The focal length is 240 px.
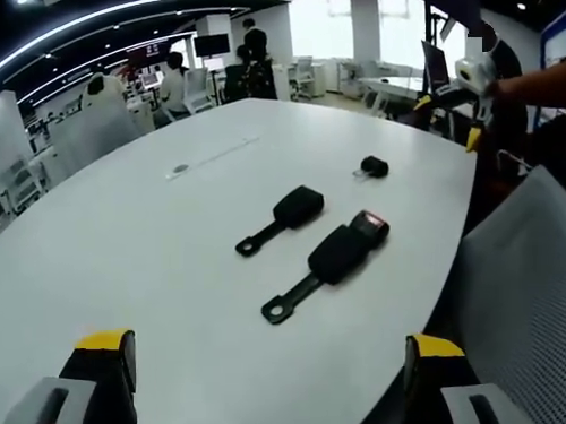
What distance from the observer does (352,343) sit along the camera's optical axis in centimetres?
21.6

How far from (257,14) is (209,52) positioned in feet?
10.762

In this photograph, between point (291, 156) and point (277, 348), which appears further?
point (291, 156)

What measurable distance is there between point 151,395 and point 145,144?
85.4 centimetres

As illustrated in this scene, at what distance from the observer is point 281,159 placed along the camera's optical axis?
539 millimetres

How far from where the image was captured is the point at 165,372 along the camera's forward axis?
192mm

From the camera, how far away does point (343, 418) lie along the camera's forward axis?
0.152m

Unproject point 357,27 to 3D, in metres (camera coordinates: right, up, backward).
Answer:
(1.409, 3.372, -3.270)

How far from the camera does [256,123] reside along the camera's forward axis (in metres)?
0.776

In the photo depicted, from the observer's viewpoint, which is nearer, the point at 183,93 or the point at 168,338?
the point at 168,338

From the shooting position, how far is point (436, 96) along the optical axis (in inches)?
14.28

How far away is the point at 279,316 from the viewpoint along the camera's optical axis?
24.4 cm

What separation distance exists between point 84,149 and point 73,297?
868mm

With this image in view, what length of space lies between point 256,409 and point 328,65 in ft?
16.044

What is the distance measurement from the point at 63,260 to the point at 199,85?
2.688 m

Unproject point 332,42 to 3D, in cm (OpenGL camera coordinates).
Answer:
(99.6, 327.0, -370.8)

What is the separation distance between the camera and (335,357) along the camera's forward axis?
0.205 meters

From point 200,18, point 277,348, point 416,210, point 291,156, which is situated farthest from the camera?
point 200,18

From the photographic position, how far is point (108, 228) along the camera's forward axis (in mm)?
392

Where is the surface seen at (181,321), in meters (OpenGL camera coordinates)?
(-0.119, -0.130, -0.244)

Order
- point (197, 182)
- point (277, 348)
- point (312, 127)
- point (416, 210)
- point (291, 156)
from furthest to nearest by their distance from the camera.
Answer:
1. point (312, 127)
2. point (291, 156)
3. point (197, 182)
4. point (416, 210)
5. point (277, 348)

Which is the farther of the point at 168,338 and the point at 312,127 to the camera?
the point at 312,127

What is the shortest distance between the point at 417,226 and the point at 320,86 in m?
4.409
